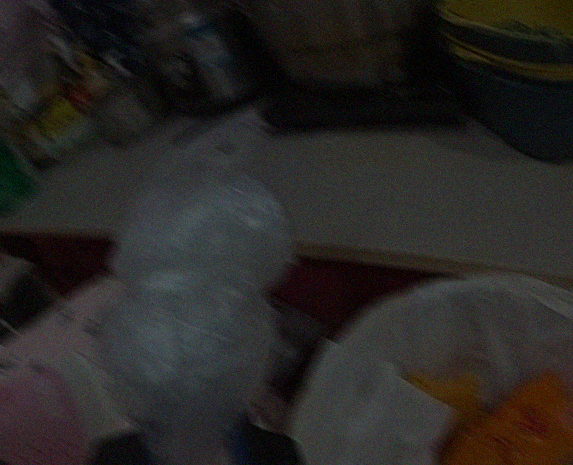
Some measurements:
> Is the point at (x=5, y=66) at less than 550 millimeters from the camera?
No
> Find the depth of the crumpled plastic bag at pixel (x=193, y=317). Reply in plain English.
The distance from the camera to the crumpled plastic bag at pixel (x=193, y=317) is 107 millimeters.
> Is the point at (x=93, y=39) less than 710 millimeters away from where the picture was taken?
No
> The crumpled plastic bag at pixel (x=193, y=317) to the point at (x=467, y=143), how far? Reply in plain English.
distance from the crumpled plastic bag at pixel (x=193, y=317) to the point at (x=467, y=143) is roughly 433 millimeters
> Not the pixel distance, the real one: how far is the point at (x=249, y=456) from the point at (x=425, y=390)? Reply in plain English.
Measured in 3D, the distance from the point at (x=249, y=456) to the point at (x=425, y=390) is 291 millimeters.
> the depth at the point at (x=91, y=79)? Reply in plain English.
In this image, the depth of the point at (x=91, y=79) is roughly 1025 millimeters.
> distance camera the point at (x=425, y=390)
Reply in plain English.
The camera's distance to the point at (x=425, y=390) comes out to 332 millimeters.
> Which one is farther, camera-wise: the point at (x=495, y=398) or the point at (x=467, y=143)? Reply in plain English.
Measured from the camera, the farther of the point at (x=495, y=398) and the point at (x=467, y=143) is the point at (x=467, y=143).
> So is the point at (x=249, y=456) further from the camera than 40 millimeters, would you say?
Yes
